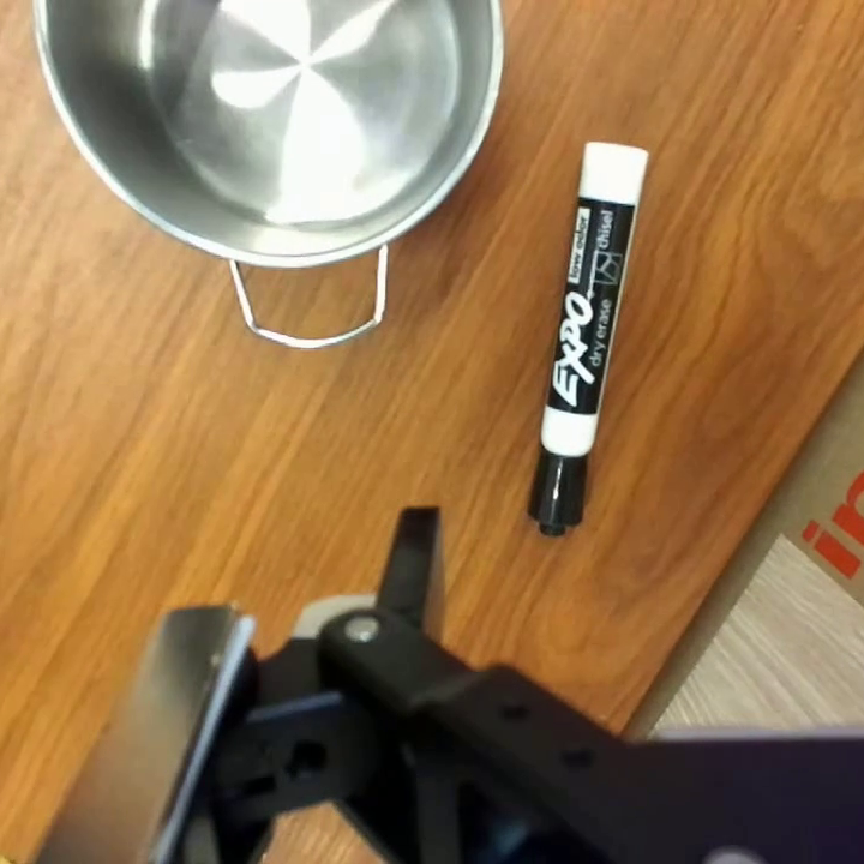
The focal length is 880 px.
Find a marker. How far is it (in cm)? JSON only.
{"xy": [613, 166], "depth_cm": 24.0}
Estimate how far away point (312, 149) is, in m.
0.249
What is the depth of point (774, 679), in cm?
28.0
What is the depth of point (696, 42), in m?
0.255
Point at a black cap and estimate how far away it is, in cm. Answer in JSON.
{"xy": [556, 508], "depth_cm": 27.8}
